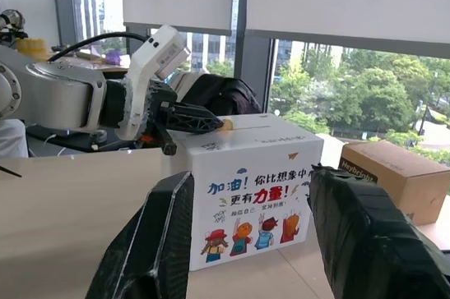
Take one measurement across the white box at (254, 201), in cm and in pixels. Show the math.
Actual size ≈ 18.0 cm
Edge pixels: (232, 116), (268, 250)
Size in pixels = √((268 − 232)² + (250 − 116)²) = 139 px
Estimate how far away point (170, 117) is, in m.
0.338
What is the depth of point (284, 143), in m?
0.358
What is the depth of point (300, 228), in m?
0.428
